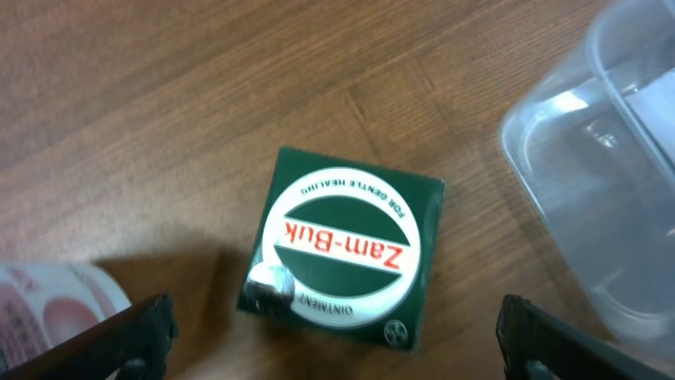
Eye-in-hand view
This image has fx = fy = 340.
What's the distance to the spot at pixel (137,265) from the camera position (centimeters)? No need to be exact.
around 15 cm

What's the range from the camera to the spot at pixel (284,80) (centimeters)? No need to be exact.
around 16 cm

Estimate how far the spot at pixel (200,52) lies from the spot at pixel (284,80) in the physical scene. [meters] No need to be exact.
around 0.04 m

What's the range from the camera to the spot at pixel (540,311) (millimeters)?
around 79 mm

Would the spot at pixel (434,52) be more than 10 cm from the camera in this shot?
yes

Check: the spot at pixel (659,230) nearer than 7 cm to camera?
no

